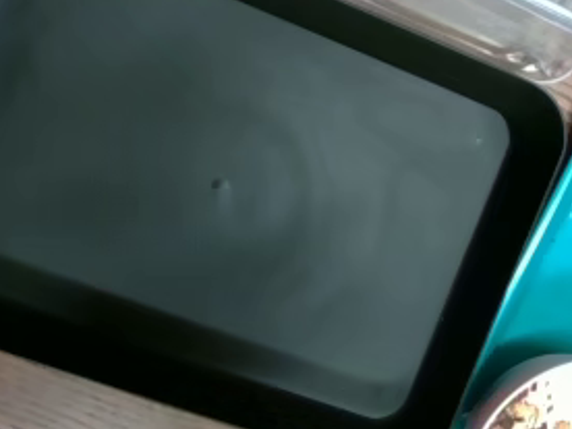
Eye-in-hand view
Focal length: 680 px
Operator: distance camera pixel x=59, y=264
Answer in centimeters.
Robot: approx. 32 centimeters
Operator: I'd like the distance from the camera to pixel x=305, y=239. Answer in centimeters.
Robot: approx. 32 centimeters
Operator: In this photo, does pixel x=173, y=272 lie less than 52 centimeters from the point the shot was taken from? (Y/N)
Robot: Y
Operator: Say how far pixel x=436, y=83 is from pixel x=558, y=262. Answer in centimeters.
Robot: approx. 11 centimeters
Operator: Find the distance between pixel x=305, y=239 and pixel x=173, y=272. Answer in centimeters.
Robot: approx. 6 centimeters
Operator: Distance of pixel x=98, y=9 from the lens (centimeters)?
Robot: approx. 31 centimeters
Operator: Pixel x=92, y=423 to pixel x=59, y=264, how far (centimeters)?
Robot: approx. 8 centimeters
